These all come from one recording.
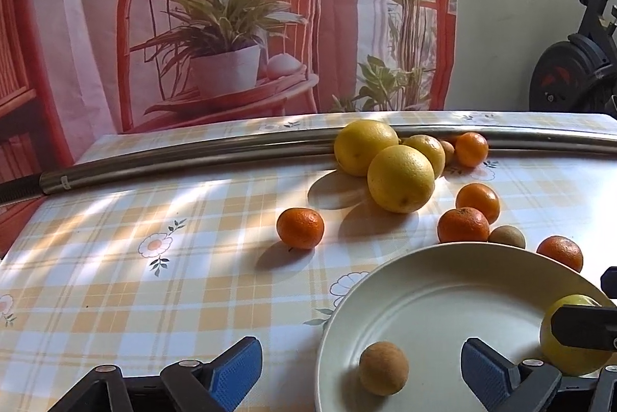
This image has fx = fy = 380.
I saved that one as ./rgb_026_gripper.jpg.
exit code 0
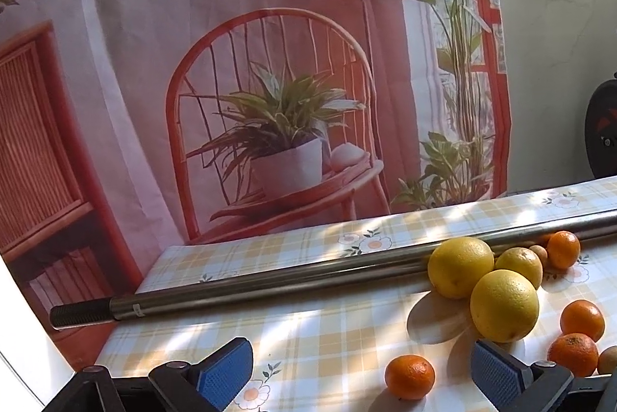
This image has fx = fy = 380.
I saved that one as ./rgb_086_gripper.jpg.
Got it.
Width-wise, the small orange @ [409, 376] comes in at 3 cm.
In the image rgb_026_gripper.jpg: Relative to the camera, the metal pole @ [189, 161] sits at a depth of 36 cm.
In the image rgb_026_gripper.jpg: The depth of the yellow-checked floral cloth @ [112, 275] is 25 cm.
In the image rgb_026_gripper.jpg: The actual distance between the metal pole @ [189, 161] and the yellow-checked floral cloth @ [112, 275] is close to 16 cm.
